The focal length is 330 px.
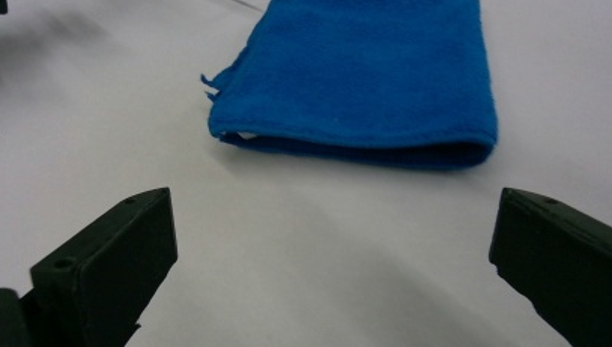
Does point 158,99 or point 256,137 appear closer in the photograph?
point 256,137

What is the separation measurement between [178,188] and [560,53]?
24.8 cm

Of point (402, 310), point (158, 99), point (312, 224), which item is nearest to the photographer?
point (402, 310)

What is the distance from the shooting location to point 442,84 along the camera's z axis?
18.4 centimetres

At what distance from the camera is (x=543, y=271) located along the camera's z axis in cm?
7.4

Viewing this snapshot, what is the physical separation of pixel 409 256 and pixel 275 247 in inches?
2.40

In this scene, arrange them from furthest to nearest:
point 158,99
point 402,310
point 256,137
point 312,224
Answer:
point 158,99 > point 256,137 > point 312,224 > point 402,310

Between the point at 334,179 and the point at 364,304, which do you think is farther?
the point at 334,179

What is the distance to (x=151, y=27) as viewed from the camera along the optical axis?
0.30m

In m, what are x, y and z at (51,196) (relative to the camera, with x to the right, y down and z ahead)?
(-0.154, 0.014, 0.194)

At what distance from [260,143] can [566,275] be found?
0.15 meters

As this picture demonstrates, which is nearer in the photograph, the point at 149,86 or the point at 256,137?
the point at 256,137

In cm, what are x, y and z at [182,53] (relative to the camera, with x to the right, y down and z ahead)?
(-10.3, -10.0, 27.0)

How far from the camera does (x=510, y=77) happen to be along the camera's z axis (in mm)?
200

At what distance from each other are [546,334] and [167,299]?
153mm

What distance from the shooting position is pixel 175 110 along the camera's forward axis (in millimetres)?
227

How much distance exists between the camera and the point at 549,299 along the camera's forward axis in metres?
0.07

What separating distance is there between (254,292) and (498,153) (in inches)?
5.47

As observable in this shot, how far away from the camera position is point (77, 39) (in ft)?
1.02

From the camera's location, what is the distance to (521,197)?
0.08 m

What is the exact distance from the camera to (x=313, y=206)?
165 mm

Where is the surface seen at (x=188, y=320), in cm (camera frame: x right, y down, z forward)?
(-5.1, 6.4, 14.0)

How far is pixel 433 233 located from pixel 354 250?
0.121 feet
